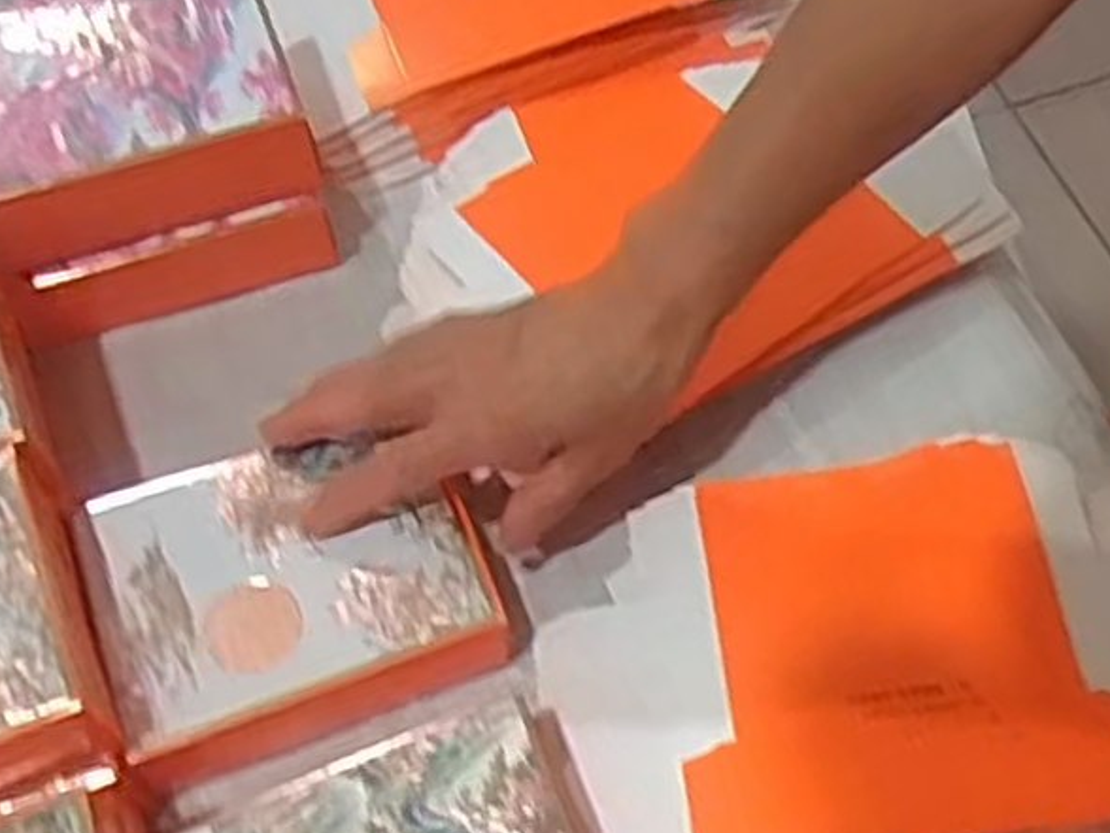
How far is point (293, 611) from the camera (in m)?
0.475
